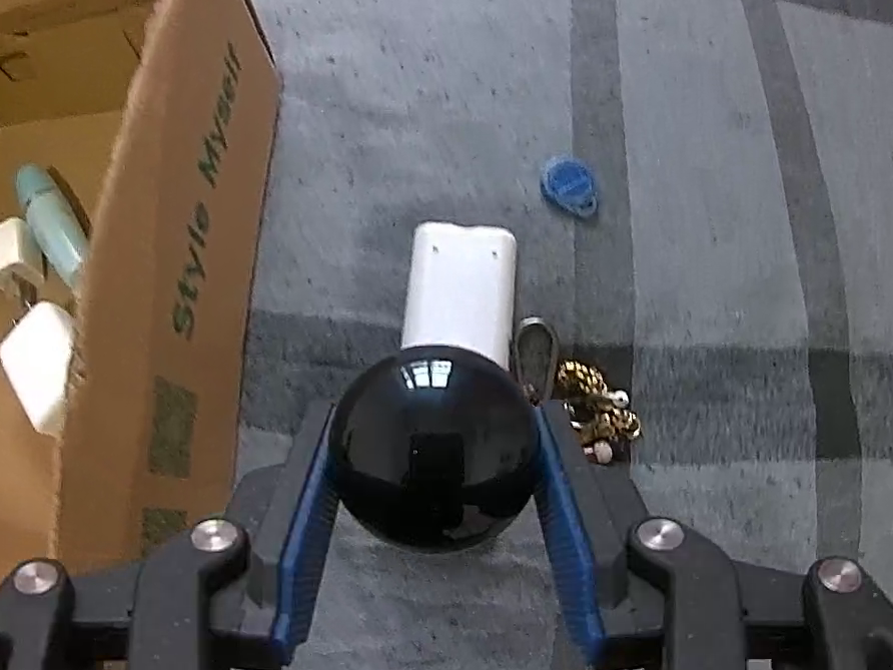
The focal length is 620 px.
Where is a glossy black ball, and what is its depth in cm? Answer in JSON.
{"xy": [439, 448], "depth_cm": 9.4}
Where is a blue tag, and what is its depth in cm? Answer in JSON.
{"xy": [570, 179], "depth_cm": 29.0}
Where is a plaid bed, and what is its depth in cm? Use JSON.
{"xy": [700, 67], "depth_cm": 32.1}
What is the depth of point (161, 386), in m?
0.183
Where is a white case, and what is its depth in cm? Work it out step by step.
Pixel: (460, 287)
Endpoints: (407, 287), (515, 299)
Size in the image = √((515 − 407)² + (299 − 287)²) = 109 px
Physical size ≈ 4.6 cm
Depth = focal length × physical size / size in the image = 620 × 4.6 / 109 = 26.2 cm
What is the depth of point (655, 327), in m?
0.262
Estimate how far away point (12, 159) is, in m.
0.318
